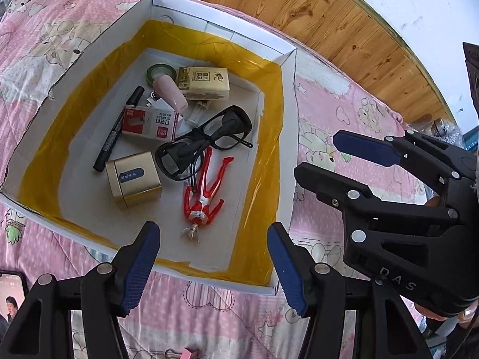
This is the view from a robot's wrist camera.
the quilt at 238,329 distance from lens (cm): 22
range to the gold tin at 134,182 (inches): 8
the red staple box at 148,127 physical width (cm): 4
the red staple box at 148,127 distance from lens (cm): 25
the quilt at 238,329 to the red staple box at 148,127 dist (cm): 28
